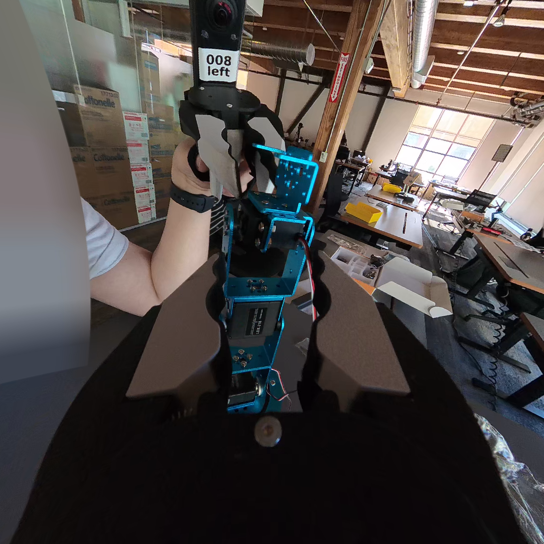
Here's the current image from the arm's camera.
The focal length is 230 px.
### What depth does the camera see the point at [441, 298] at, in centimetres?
122.0 cm

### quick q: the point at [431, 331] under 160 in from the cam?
yes

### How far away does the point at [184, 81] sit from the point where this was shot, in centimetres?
260.6 cm

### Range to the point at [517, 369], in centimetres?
208.6 cm

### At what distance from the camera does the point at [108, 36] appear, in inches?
72.9 in

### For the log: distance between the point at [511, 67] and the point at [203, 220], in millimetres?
7396 mm

